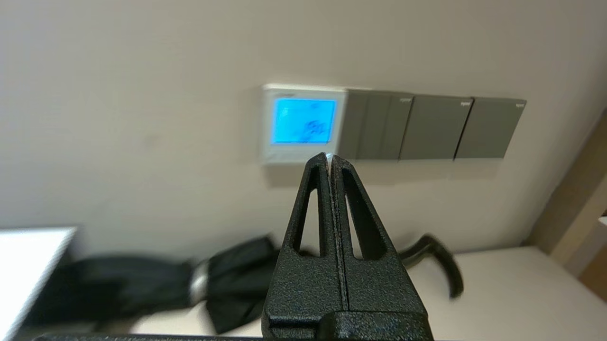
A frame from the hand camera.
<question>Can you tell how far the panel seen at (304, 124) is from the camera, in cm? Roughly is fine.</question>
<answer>~34 cm</answer>
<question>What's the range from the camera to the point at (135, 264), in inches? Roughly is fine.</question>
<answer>~14 in</answer>
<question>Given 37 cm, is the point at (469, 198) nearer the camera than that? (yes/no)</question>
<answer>No</answer>
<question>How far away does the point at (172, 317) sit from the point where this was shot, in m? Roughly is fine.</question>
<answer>~0.35 m</answer>
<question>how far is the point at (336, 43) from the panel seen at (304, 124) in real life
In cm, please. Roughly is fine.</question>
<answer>~9 cm</answer>
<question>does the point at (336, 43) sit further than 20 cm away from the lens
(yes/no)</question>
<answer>Yes</answer>
